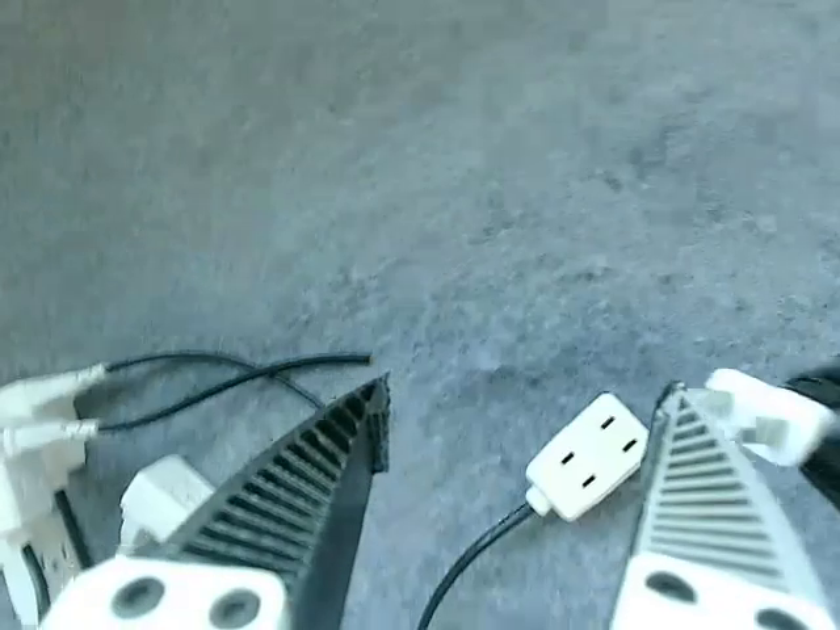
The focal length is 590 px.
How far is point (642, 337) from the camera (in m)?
0.25
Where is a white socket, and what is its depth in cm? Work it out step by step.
Position in the image: (588, 458)
Endpoints: (534, 508), (635, 416)
Size in the image = √((635 − 534)² + (508 − 416)²) = 137 px
True size ≈ 5.7 cm
Depth = focal length × true size ÷ size in the image = 590 × 5.7 ÷ 137 = 24.5 cm
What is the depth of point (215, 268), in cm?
30.1
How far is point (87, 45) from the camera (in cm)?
31.9
